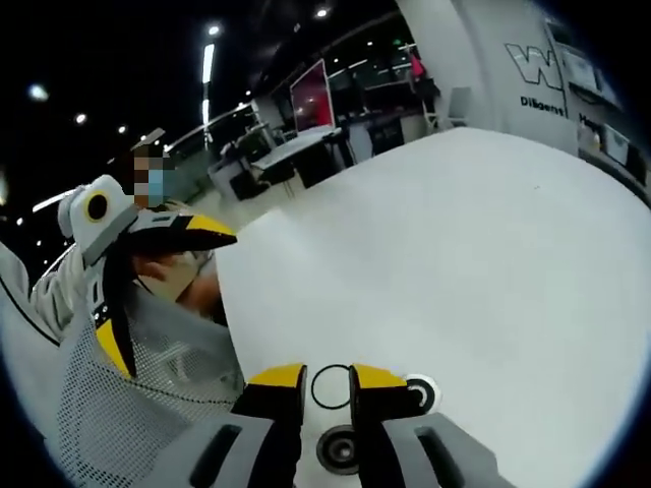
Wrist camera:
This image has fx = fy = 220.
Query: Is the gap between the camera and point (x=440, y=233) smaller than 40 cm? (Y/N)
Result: Y
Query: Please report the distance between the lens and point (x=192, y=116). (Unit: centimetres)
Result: 279.1 cm
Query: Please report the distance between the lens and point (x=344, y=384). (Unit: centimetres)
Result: 16.5 cm
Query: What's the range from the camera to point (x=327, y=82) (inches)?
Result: 17.9 in
